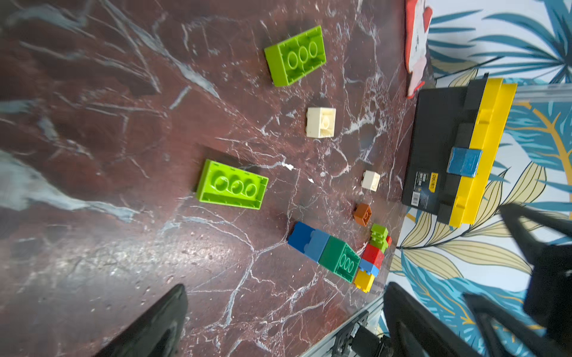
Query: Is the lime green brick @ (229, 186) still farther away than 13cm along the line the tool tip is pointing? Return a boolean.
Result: False
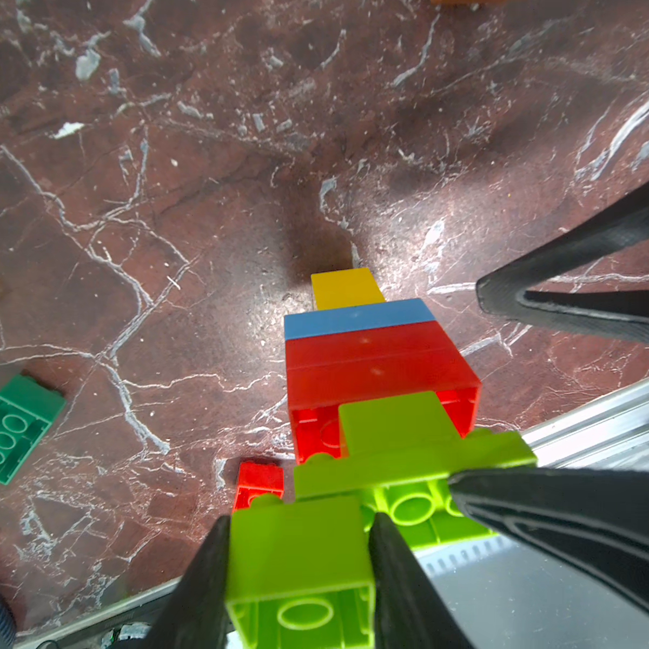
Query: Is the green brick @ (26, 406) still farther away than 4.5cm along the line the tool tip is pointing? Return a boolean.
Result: True
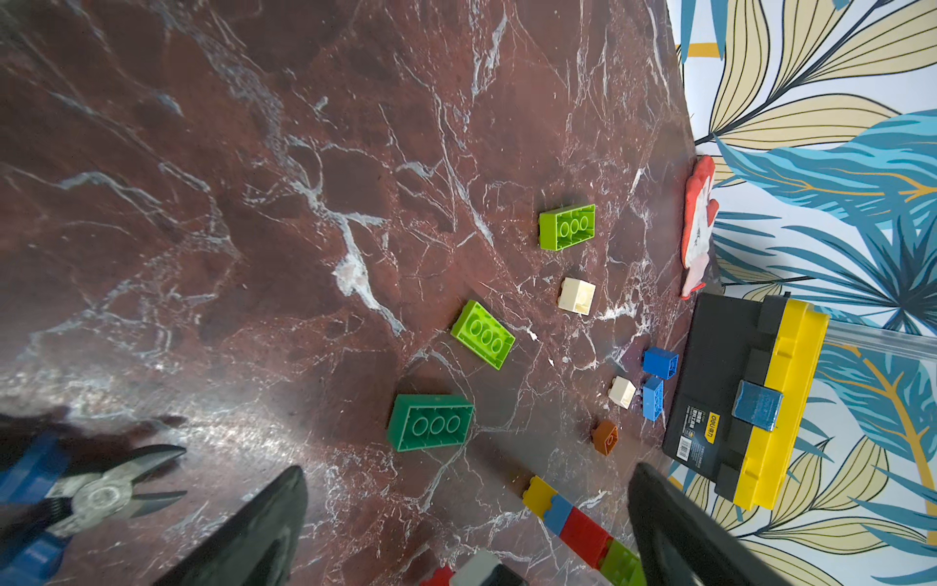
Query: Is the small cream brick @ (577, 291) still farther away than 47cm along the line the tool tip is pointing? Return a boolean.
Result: False
